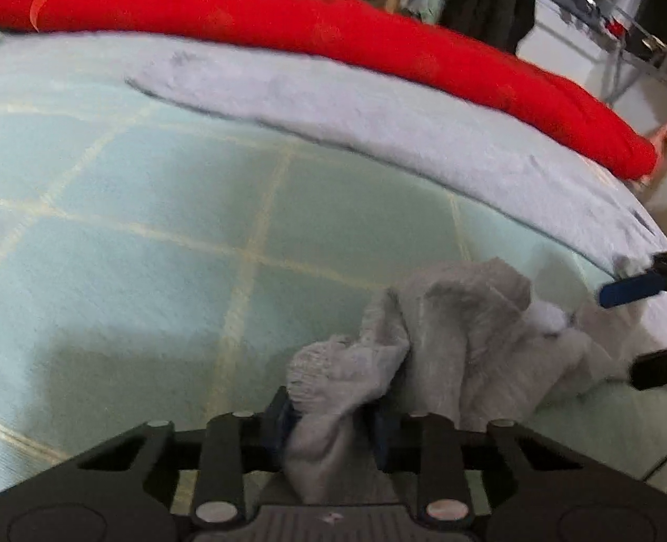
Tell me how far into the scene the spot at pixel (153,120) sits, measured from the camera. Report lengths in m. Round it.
0.32m.
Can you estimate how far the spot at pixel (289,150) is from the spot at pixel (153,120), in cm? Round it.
13cm.
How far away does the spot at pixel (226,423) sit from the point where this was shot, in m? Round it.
0.10m.
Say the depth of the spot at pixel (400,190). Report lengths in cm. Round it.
33cm.
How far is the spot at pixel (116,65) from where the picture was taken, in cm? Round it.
42cm.
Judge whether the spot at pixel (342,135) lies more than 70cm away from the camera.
Nope.
